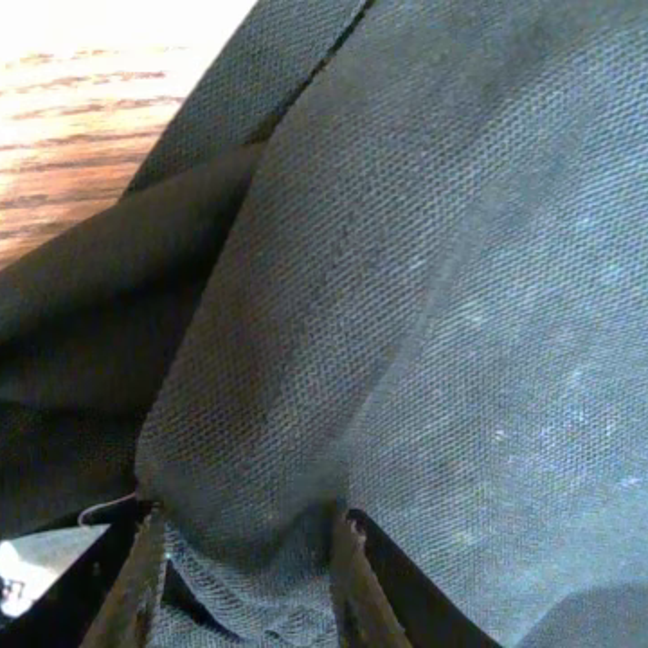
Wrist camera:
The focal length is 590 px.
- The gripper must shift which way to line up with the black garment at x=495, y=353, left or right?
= right
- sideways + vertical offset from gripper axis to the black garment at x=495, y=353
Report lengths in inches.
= right 1.6; up 1.1
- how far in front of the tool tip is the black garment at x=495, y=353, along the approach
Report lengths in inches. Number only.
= 0.4
